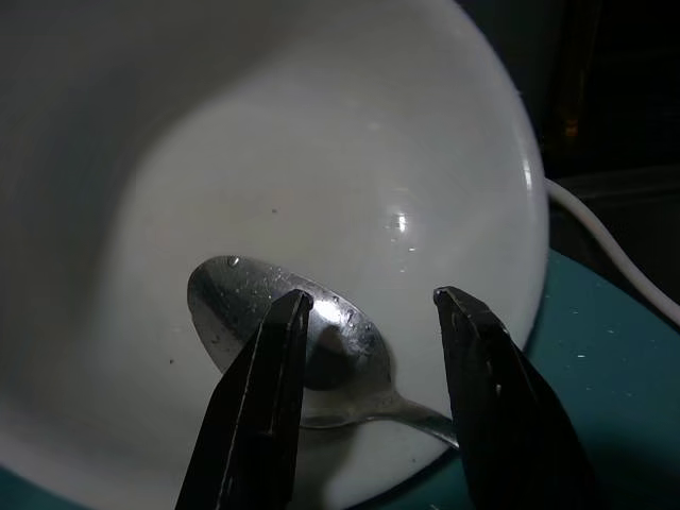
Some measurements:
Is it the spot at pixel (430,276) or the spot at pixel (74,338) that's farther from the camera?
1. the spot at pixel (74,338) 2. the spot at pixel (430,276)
2. the spot at pixel (430,276)
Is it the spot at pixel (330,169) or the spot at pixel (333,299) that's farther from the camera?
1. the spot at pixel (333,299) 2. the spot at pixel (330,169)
2. the spot at pixel (330,169)
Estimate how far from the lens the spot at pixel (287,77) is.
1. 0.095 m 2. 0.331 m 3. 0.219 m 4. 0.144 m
4. 0.144 m
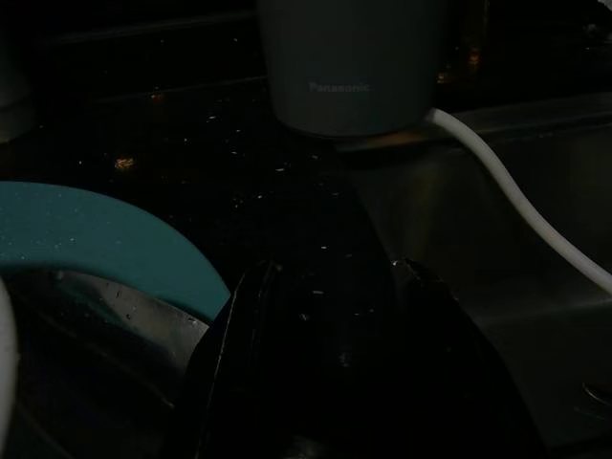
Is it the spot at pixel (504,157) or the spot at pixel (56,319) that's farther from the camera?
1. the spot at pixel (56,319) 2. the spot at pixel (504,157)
2. the spot at pixel (504,157)
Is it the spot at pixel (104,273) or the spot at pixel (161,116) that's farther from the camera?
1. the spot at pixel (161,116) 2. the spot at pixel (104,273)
1. the spot at pixel (161,116)
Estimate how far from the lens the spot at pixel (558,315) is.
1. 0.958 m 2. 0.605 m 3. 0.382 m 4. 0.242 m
3. 0.382 m
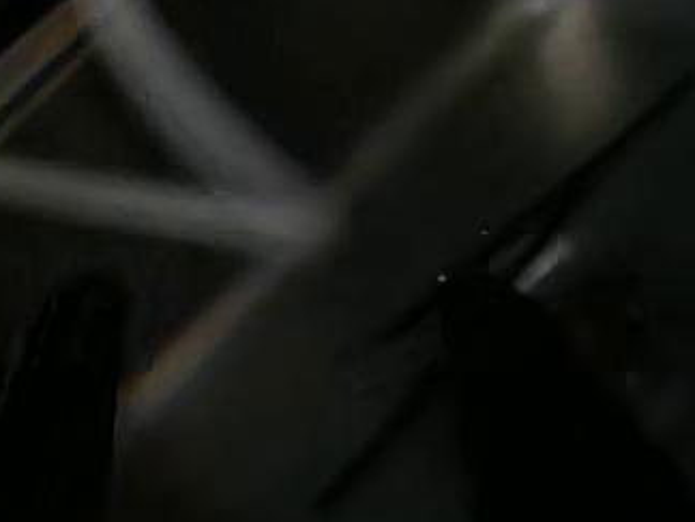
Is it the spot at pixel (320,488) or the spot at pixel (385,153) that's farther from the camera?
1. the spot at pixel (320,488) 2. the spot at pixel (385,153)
2. the spot at pixel (385,153)
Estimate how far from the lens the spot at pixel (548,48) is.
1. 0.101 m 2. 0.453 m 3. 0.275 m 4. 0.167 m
2. 0.453 m
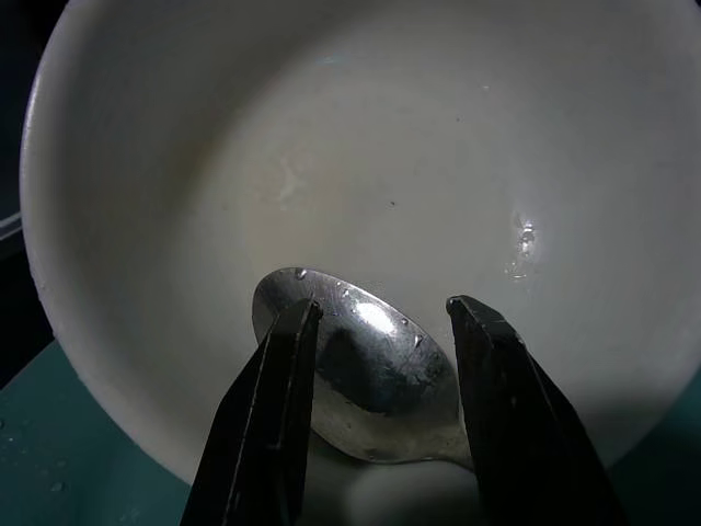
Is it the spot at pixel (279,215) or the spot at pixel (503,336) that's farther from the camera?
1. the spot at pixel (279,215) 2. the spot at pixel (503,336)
1. the spot at pixel (279,215)
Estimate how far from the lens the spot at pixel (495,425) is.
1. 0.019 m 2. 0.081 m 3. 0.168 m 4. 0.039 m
2. 0.081 m
